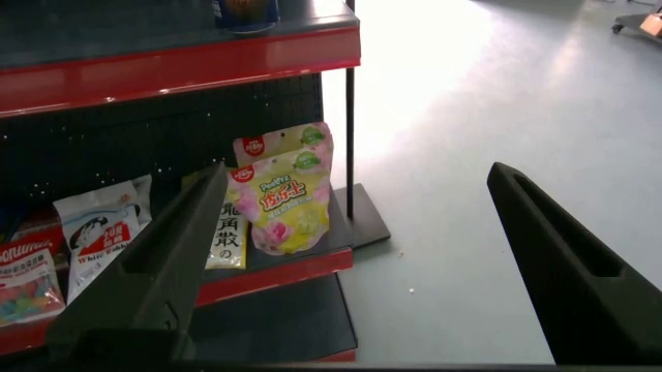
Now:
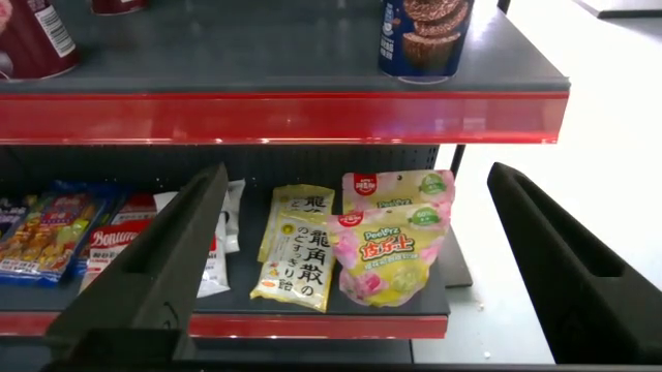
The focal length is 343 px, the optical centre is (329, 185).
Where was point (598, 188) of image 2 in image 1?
[478, 135]
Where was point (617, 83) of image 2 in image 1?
[480, 47]
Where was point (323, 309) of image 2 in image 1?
[243, 266]
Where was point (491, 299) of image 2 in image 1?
[408, 245]
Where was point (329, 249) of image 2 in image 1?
[240, 215]
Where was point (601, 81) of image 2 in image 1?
[468, 47]
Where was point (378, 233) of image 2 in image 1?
[271, 183]
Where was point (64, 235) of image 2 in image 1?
out of view
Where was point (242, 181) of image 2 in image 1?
[149, 175]
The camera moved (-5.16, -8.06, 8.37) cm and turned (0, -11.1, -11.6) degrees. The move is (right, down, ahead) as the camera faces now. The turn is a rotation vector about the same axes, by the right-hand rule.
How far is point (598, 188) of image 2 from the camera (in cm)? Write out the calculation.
Match in image 1: (478, 135)
Lens distortion: small
Corrected for the turn = (478, 135) rotated by (0, 11.1, 11.6) degrees = (573, 171)
Shift in x = 573 − 598 = -25 px
Pixels from centre = 573 − 329 = 244 px
Depth = (focal length × move right − pixels from centre × move ahead) / shift = (343 × (-5.16) − 244 × 8.37) / (-25) = (-1769.88 − 2042.28) / (-25) = -3812.16 / (-25) = 152.5 cm
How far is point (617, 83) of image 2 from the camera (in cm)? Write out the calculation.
Match in image 1: (480, 47)
Lens distortion: small
Corrected for the turn = (480, 47) rotated by (0, 11.1, 11.6) degrees = (597, 74)
Shift in x = 597 − 617 = -20 px
Pixels from centre = 597 − 329 = 268 px
Depth = (focal length × move right − pixels from centre × move ahead) / shift = (343 × (-5.16) − 268 × 8.37) / (-20) = (-1769.88 − 2243.16) / (-20) = -4013.04 / (-20) = 200.7 cm
